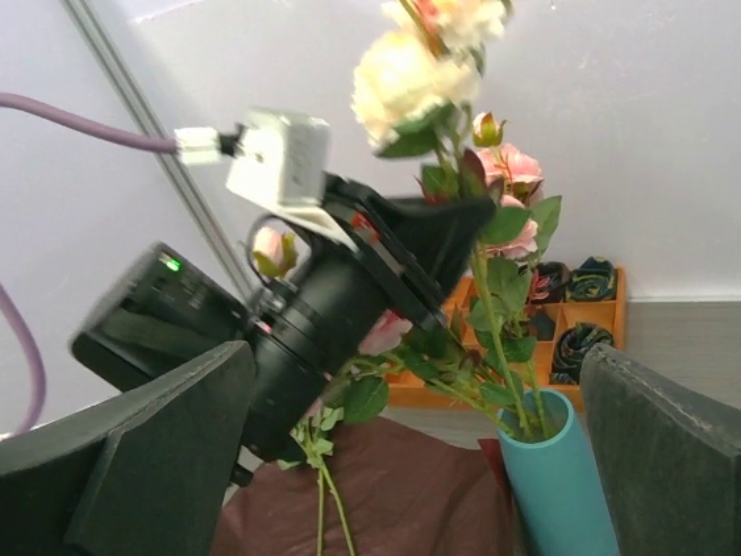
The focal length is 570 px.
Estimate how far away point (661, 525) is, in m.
0.099
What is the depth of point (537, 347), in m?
0.830
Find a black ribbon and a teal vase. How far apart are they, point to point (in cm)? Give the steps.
Black ribbon: at (595, 276), depth ≈ 88.8 cm
Teal vase: at (552, 467), depth ≈ 49.8 cm
Offset in the image plane ≈ 23.3 cm
Depth offset = 88.8 - 49.8 = 39.0 cm
Total distance = sqrt(offset in the image plane^2 + depth offset^2) = sqrt(23.3^2 + 39.0^2) = 45.4 cm
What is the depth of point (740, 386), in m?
0.721
